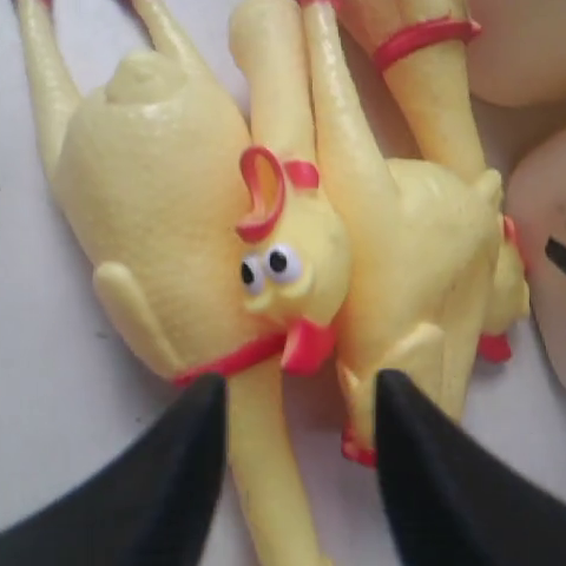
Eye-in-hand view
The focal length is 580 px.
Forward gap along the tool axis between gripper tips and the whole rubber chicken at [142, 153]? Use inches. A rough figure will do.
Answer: Roughly 4 in ahead of the tips.
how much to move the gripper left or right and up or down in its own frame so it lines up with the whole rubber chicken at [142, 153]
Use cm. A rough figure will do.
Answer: Move the gripper 5 cm left and 4 cm up.
